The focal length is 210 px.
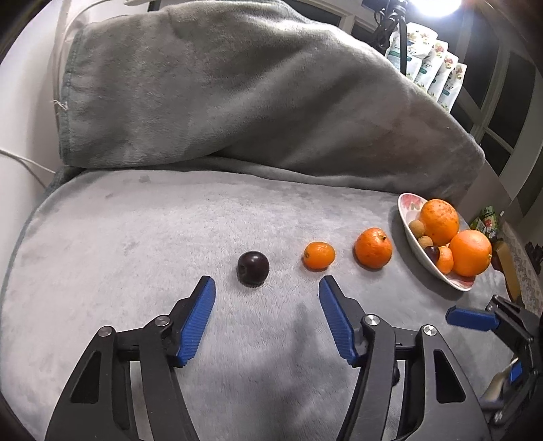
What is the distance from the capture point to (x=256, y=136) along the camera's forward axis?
8.88 inches

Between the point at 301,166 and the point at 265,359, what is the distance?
9.29 inches

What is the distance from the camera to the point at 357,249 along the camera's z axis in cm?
19.2

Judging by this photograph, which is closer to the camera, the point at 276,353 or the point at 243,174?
the point at 276,353

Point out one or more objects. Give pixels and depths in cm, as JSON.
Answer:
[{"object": "floral plate", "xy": [407, 207], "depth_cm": 26.7}, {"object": "small tangerine", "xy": [318, 255], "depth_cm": 16.8}, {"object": "larger tangerine", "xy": [373, 248], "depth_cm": 17.8}, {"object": "dark plum", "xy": [253, 267], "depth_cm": 14.6}, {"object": "grey blanket", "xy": [238, 102], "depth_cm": 18.1}]

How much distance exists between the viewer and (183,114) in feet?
0.59

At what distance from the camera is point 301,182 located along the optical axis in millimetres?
277

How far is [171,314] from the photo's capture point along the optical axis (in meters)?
0.08

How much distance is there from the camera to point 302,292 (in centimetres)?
15.9

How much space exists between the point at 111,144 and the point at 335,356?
30.1 cm

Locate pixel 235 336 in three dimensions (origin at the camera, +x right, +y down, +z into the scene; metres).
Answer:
(-0.021, 0.074, 0.124)

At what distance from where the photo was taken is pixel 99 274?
121mm

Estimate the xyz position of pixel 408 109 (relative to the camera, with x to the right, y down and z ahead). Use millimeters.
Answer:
(198, -163, 209)

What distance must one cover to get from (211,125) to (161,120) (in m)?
0.06

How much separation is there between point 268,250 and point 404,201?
22.8 cm

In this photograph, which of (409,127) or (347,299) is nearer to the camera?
(347,299)

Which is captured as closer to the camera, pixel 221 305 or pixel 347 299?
pixel 347 299

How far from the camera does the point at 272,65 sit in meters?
0.16
